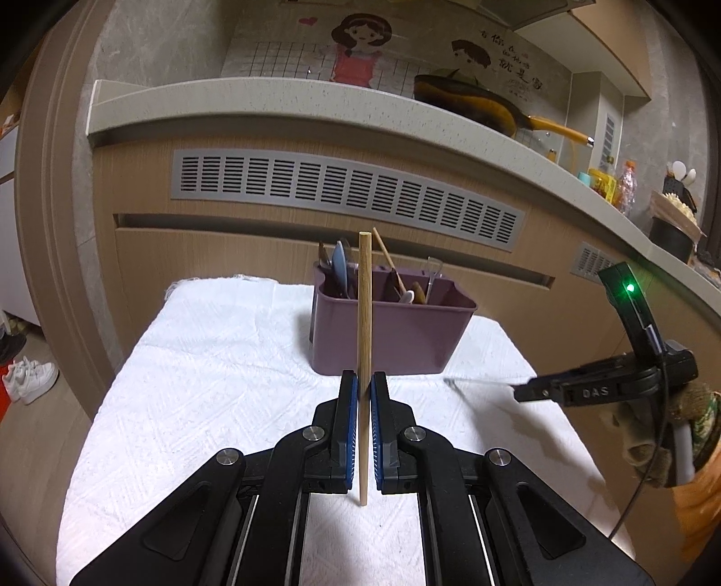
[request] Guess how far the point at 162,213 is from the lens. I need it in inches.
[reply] 13.7 inches
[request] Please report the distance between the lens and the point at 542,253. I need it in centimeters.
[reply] 46.1 centimeters
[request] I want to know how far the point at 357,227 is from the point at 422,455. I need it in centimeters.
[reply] 37.3 centimeters
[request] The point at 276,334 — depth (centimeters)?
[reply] 35.5 centimeters
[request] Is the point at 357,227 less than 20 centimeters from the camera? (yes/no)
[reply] No
